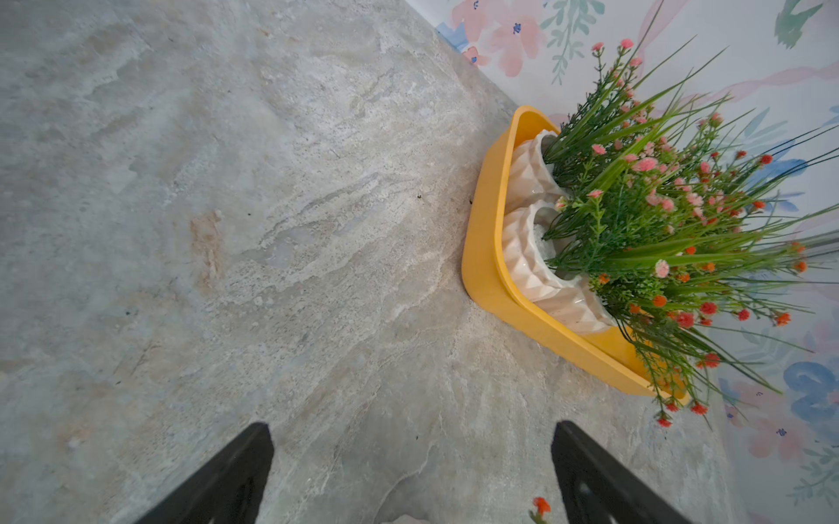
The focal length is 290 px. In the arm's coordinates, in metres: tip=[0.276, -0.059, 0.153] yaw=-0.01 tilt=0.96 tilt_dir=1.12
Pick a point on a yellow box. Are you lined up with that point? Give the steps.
Yellow box: pixel (601, 353)
Where the gripper would land if it went straight down: (311, 408)
Error right in the image ≈ 0.251 m
Error up in the image ≈ 0.040 m
Image right, in the arm's axes = (cos(yaw), sin(yaw)) = (cos(-0.01), sin(-0.01)) = (1.000, -0.010)
Image up, in the arm's axes = (-sin(yaw), cos(yaw)) = (0.010, 1.000)
Move = error right · image right + error up · image up = 0.251 · (1.000, -0.010) + 0.040 · (0.010, 1.000) = (0.251, 0.037) m
Target = tip + move = (0.276, -0.059) + (0.251, 0.037) = (0.527, -0.022) m
Distance to move = √(0.251² + 0.037²) = 0.254 m
Lined up (within 0.02 m)? 0.254 ≥ 0.02, so no
